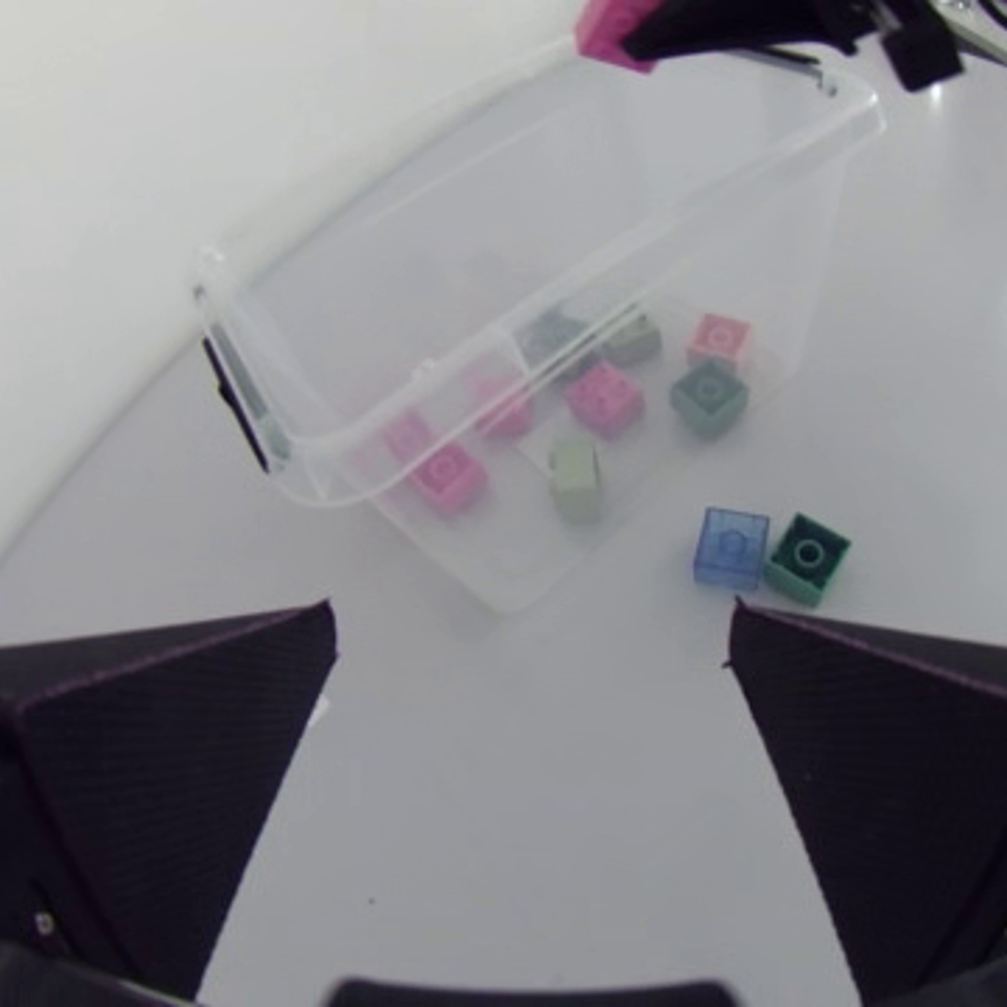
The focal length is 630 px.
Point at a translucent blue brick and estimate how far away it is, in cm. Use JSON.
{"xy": [734, 532], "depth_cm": 28.4}
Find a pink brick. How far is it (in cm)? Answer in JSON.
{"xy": [602, 395], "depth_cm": 23.8}
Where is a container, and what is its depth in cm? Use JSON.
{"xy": [591, 208], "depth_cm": 37.0}
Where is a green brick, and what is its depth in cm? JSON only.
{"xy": [801, 563], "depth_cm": 26.6}
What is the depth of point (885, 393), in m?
0.330
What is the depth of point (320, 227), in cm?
28.6
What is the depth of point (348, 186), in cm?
28.5
